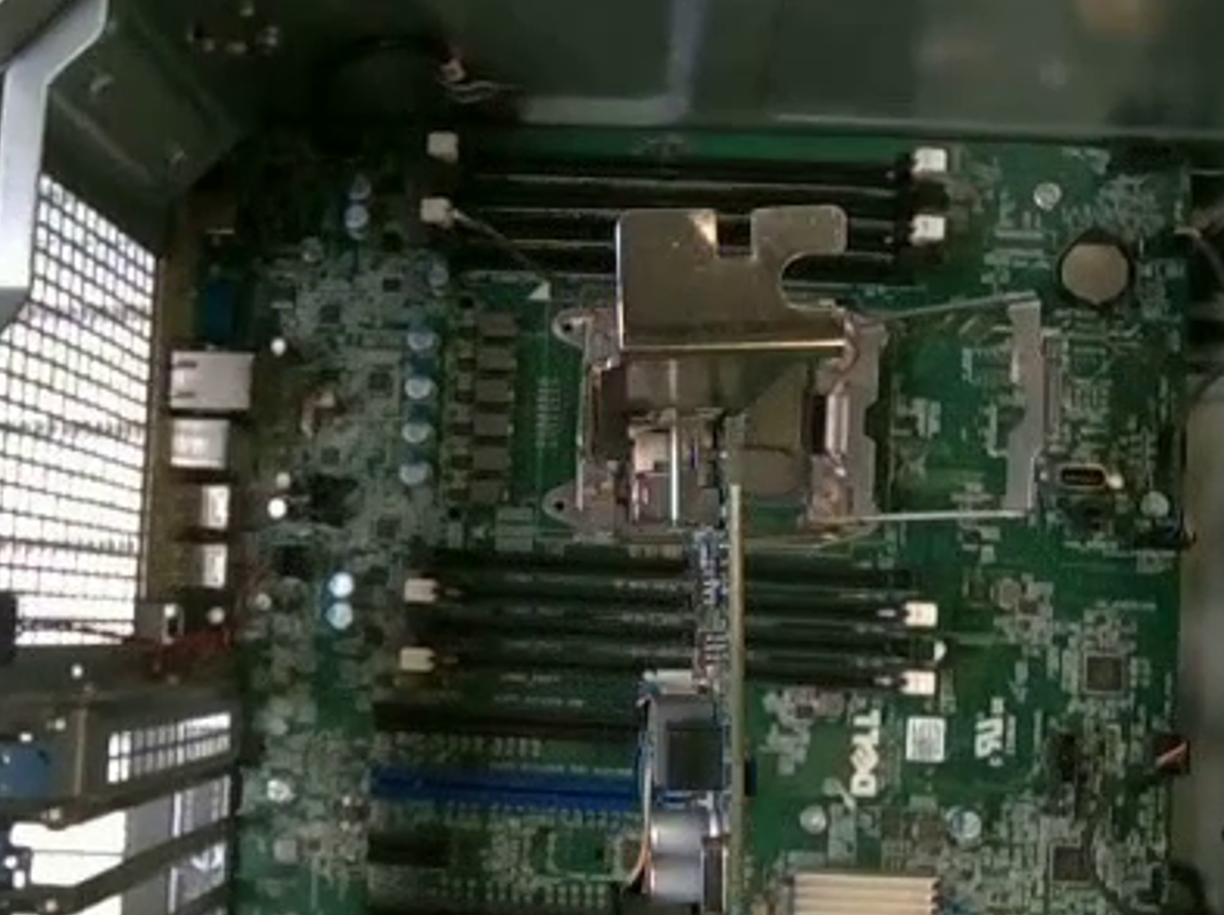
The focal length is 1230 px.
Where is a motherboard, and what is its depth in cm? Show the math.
Pixel: (979, 714)
Edge pixels: (244, 647), (1175, 647)
Size in the image = 1175 - 244 = 931 px
Real size: about 28.6 cm
Depth = focal length * real size / size in the image = 1230 * 28.6 / 931 = 37.8 cm
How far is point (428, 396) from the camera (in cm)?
37.8
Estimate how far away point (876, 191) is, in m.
0.378
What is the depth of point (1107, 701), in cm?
37.0
